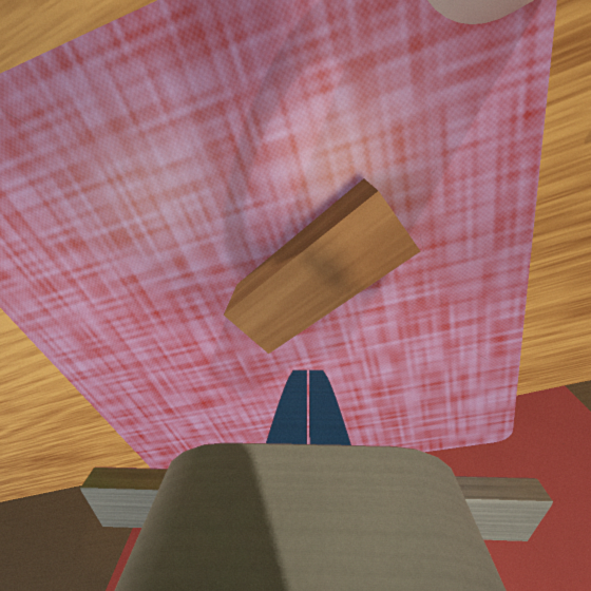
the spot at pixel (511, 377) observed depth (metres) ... 0.22
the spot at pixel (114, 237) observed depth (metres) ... 0.18
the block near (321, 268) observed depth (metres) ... 0.14
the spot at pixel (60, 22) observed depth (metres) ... 0.13
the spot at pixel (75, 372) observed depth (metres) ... 0.24
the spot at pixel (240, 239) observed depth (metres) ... 0.18
